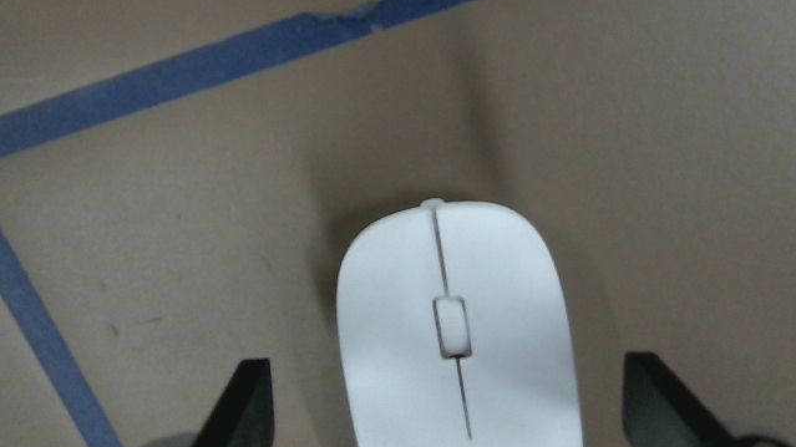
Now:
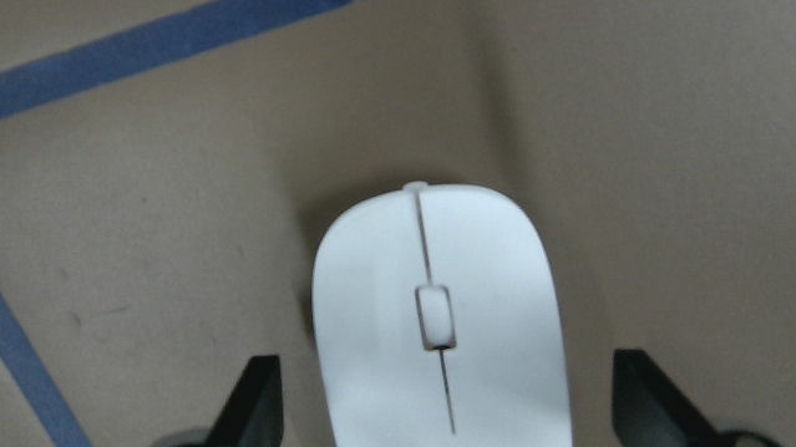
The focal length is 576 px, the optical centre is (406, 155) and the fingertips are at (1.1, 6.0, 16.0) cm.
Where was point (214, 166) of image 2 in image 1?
[245, 184]
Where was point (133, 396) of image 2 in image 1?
[165, 403]
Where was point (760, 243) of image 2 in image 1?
[762, 256]
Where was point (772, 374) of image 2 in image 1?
[780, 380]
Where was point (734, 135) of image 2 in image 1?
[733, 153]
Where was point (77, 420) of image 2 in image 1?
[112, 426]
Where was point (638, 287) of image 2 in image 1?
[644, 296]
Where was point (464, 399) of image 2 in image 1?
[480, 404]
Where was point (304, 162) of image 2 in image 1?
[328, 179]
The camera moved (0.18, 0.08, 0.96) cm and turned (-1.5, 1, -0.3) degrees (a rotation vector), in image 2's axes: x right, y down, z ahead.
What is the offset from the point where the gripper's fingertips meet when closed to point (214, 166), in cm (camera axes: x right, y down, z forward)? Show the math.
Match in image 1: (245, 184)
Lens distortion: small
With the camera's turn undone = (245, 184) rotated by (1.5, -1, 0.3) degrees = (234, 168)
Parallax in x = 234 - 214 = 20 px
Pixels from centre = 234 - 406 = -172 px
Depth = (focal length * move right - pixels from centre * move ahead) / parallax = (576 * 0.18 - (-172) * 0.96) / 20 = (103.68 - (-165.12)) / 20 = 268.8 / 20 = 13.4 cm
Right of the camera = (x - centre x) * depth / focal length = (214 - 406) * 13.4 / 576 = -4.5 cm
Down from the camera = (y - centre y) * depth / focal length = (166 - 155) * 13.4 / 576 = 0.3 cm
From the fingertips = (right, down, depth) - fingertips = (-4.5, 0.3, 13.4) - (1.1, 6.0, 16.0) = (-5.6, -5.7, -2.6) cm
Between the fingers? no
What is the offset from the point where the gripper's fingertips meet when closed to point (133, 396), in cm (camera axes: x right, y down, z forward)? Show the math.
Match in image 1: (165, 403)
Lens distortion: small
With the camera's turn undone = (165, 403) rotated by (1.5, -1, 0.3) degrees = (155, 386)
Parallax in x = 155 - 133 = 22 px
Pixels from centre = 155 - 406 = -251 px
Depth = (focal length * move right - pixels from centre * move ahead) / parallax = (576 * 0.18 - (-251) * 0.96) / 22 = (103.68 - (-240.96)) / 22 = 344.64 / 22 = 15.7 cm
Right of the camera = (x - centre x) * depth / focal length = (133 - 406) * 15.7 / 576 = -7.4 cm
Down from the camera = (y - centre y) * depth / focal length = (396 - 155) * 15.7 / 576 = 6.6 cm
From the fingertips = (right, down, depth) - fingertips = (-7.4, 6.6, 15.7) - (1.1, 6.0, 16.0) = (-8.5, 0.6, -0.3) cm
Between the fingers? no
